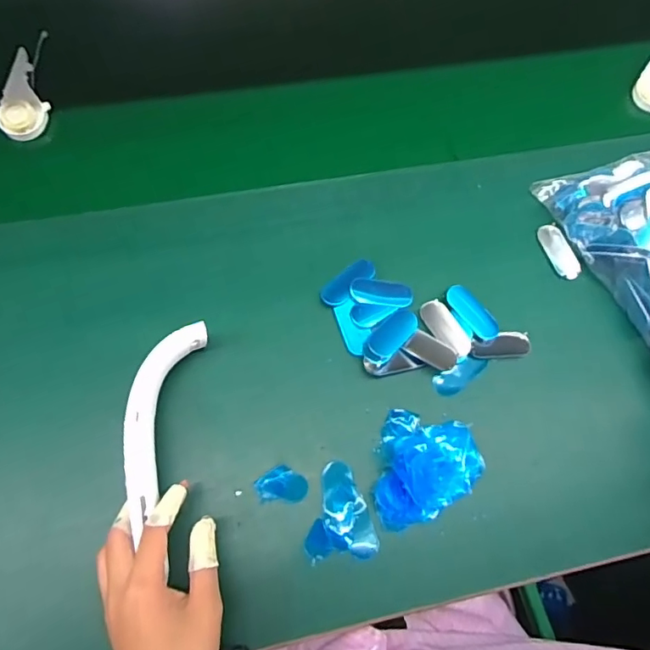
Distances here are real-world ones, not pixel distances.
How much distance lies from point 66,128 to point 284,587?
0.50 m

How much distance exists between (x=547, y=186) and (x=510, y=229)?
57mm

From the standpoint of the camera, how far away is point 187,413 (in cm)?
42.4

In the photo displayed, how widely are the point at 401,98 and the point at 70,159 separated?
1.424ft

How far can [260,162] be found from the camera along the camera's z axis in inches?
27.86

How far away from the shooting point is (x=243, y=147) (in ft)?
2.26

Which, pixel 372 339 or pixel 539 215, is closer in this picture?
pixel 372 339

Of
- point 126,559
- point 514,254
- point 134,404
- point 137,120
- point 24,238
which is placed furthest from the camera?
point 137,120

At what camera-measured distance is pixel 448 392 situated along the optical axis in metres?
0.45

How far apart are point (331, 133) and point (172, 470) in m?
0.52

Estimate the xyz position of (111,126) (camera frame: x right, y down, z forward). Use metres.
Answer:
(-0.240, -0.223, 0.582)

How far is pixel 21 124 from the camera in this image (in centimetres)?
51.6

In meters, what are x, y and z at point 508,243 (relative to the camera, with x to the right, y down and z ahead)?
(0.181, -0.080, 0.510)

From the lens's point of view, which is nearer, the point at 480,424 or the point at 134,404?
the point at 134,404

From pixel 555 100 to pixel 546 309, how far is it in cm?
35.4

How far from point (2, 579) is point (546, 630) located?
50.8 cm

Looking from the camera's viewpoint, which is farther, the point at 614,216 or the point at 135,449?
the point at 614,216

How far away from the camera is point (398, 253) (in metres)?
0.50

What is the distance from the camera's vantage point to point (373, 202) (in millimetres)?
511

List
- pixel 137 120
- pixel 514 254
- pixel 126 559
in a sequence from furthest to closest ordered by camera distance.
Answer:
pixel 137 120, pixel 514 254, pixel 126 559

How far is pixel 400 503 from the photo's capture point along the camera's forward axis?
397 mm

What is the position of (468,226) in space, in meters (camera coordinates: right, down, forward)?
(0.143, -0.098, 0.516)

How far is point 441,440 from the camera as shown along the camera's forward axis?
41.6 centimetres
